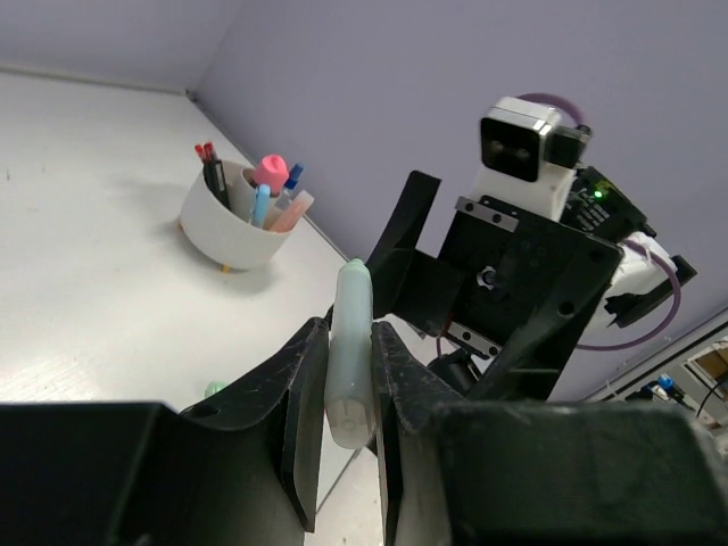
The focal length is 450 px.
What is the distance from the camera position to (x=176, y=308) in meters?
0.53

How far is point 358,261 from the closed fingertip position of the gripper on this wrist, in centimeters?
5.3

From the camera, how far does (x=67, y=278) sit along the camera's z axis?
0.46 metres

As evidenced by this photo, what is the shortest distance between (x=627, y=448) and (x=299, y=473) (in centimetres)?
4.3

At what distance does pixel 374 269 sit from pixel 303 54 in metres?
0.75

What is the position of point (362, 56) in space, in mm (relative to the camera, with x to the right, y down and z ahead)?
(-9, -414, 823)

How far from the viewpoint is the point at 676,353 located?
0.75m

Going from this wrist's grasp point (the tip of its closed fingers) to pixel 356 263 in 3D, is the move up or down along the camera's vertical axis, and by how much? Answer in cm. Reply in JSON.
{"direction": "up", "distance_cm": 2.3}

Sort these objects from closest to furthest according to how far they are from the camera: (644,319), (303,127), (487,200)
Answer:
(487,200), (644,319), (303,127)

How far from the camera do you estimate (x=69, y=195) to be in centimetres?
53.6

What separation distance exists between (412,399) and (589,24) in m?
0.80

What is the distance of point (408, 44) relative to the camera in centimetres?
78.7

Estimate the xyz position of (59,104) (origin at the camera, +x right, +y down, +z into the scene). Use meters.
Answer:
(-0.445, -0.254, 0.638)

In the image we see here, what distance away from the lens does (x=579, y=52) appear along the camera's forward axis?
69.3cm

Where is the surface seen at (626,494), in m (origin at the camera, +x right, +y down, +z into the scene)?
(0.018, 0.015, 0.030)

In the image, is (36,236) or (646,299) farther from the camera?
(646,299)

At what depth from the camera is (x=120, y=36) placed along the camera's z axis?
2.426 feet

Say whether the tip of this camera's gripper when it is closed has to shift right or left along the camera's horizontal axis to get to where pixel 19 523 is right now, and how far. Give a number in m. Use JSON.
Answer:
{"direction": "left", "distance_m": 0.017}

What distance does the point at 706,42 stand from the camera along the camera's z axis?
0.63 metres

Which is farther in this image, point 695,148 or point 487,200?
point 695,148

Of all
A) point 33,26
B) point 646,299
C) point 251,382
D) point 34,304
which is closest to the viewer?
point 251,382

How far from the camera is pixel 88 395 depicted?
1.292 ft

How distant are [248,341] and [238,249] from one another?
0.407ft

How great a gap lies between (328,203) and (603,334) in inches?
23.12

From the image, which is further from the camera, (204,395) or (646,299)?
(646,299)

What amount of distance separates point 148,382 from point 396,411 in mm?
470

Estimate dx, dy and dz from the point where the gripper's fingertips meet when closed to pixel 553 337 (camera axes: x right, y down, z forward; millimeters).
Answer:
(110, 16, 98)
